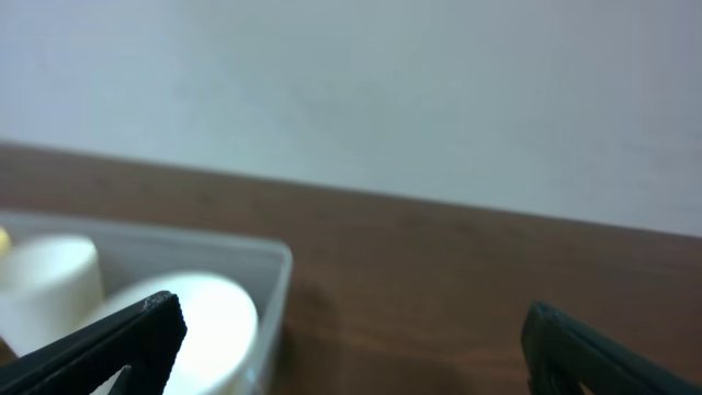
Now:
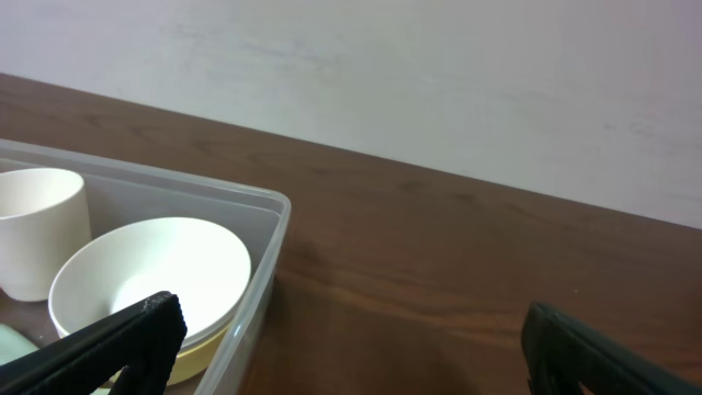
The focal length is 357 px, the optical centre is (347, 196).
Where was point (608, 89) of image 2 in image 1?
[593, 110]
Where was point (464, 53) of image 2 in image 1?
[450, 89]
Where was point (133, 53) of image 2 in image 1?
[139, 116]
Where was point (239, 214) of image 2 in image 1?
[243, 266]
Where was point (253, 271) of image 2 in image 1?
[260, 321]
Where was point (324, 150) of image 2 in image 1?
[325, 192]
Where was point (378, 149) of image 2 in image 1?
[378, 187]
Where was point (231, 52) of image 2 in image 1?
[231, 107]
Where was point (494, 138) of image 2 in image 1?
[489, 166]
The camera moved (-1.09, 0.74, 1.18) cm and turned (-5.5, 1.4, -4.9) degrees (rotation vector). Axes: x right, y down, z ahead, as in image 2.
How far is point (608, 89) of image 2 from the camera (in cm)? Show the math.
Match in image 1: (593, 110)
Lens distortion: small
Without the rotation = (593, 110) rotated by (5.5, -1.4, 4.9) degrees = (594, 96)
Disparity in x = 594 − 608 = -14 px
Pixels from centre = 594 − 347 = 247 px
Depth = (focal length × move right − pixels from centre × move ahead) ÷ disparity = (357 × (-1.09) − 247 × 1.18) ÷ (-14) = (-389.13 − 291.46) ÷ (-14) = -680.59 ÷ (-14) = 48.6 cm
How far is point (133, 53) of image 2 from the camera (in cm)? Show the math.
Match in image 1: (139, 116)
Lens distortion: small
Without the rotation = (139, 116) rotated by (5.5, -1.4, 4.9) degrees = (130, 59)
Disparity in y = 59 − 53 = 6 px, too small to triangulate
Depth ≈ 59.8 cm
